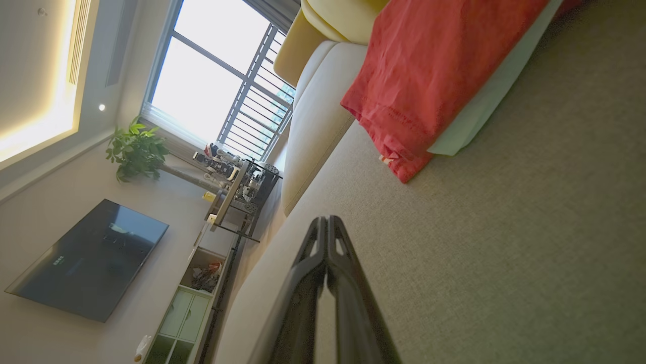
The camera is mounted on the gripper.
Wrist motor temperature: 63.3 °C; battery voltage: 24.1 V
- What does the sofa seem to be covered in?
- It seems to be covered in woven fabric.
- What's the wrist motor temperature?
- It's 63.3 °C
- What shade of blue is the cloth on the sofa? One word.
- Red
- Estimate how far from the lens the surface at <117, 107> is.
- Its depth is about 3.17 meters.
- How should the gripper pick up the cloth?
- Pinch a loose fold gently
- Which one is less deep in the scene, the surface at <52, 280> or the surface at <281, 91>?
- Looks like the surface at <52, 280>.
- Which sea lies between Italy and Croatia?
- The Adriatic Sea lies between Italy and Croatia.
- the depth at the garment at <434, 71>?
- About 0.17 meters.
